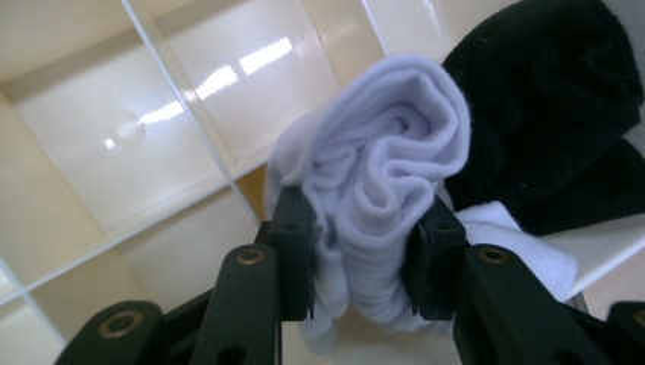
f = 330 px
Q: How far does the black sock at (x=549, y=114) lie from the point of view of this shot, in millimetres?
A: 93
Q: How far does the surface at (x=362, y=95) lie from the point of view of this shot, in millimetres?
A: 73
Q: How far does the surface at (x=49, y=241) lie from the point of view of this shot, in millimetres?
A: 96
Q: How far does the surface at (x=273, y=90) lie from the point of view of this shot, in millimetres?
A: 134
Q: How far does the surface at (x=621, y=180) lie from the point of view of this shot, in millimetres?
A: 94
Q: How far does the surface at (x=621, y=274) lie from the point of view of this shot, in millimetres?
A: 200
